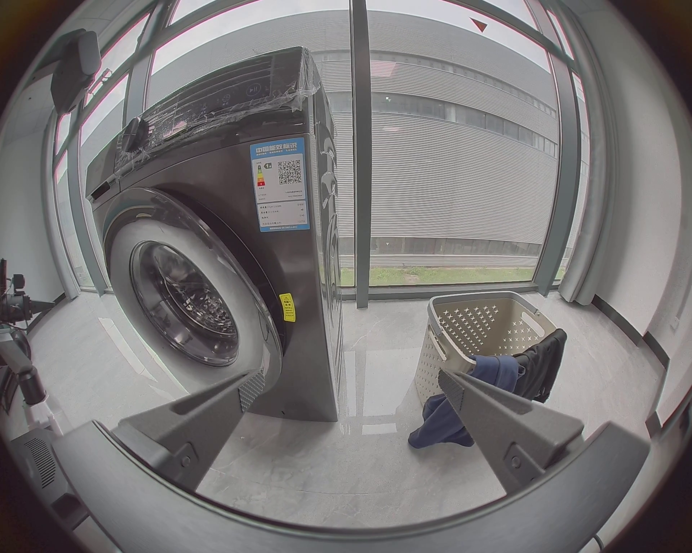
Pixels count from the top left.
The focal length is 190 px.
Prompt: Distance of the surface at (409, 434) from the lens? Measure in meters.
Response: It's about 0.446 m away.

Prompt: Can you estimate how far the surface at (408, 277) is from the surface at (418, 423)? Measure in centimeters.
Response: Estimated: 82.1 cm.

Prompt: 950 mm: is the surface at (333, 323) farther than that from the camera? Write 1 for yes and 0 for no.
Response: 0

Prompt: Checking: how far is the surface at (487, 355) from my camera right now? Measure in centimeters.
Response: About 61.1 cm.

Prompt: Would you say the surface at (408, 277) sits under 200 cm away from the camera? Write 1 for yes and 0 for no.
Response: 1

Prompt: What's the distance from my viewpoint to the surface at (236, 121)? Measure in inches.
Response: Looks like 6.1 in.

